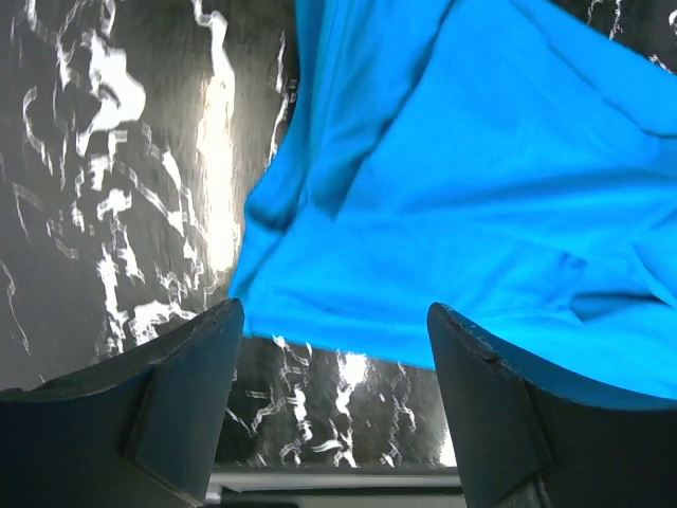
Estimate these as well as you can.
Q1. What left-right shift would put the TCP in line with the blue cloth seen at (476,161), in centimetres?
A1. 7.5 right

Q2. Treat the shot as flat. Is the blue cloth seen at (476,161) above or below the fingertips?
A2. Above

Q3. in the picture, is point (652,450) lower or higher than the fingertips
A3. Lower

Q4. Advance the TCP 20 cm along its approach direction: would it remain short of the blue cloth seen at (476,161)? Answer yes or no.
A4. No

